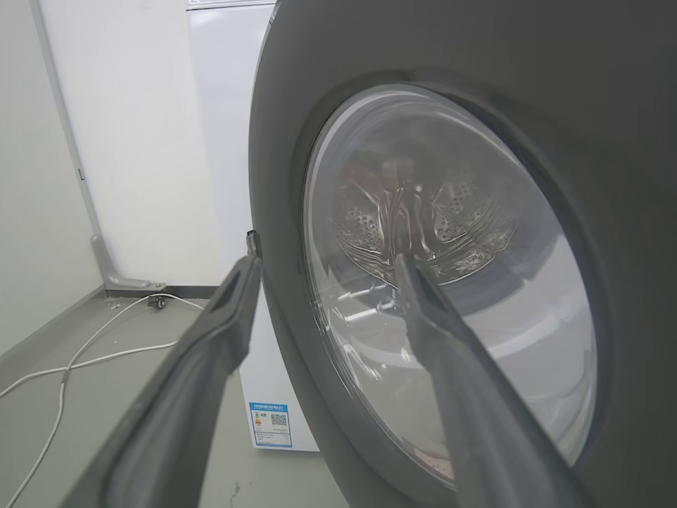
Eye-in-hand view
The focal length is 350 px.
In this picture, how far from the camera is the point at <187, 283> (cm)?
122.8
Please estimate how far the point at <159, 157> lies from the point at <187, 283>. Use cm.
44.1
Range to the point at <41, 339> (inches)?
38.1
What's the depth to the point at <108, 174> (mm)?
1072
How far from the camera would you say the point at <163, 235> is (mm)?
1150
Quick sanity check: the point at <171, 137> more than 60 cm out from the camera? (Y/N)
Y
